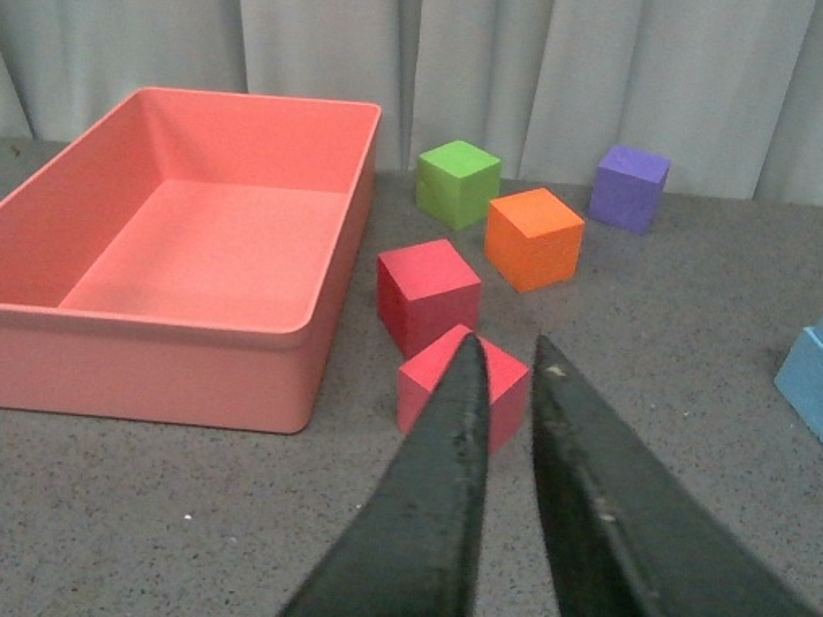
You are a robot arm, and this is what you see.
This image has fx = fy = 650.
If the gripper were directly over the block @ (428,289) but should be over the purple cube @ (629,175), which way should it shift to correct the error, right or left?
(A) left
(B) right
B

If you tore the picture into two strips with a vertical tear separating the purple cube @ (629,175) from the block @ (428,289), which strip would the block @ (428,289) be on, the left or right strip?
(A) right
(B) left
B

